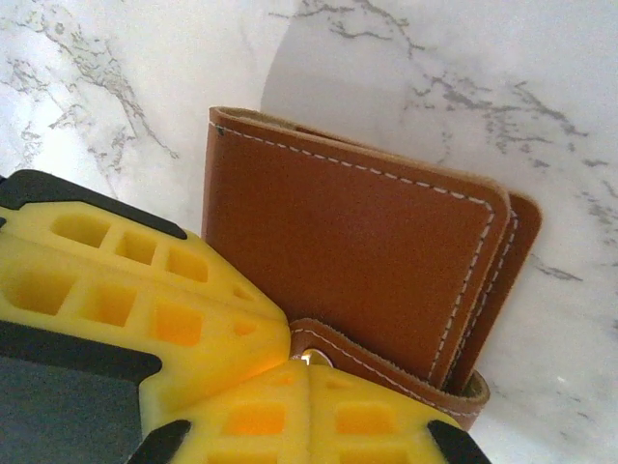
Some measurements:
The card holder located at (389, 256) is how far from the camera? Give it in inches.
Approx. 3.0 inches
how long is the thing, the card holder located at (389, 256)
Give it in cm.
Approx. 7.3 centimeters
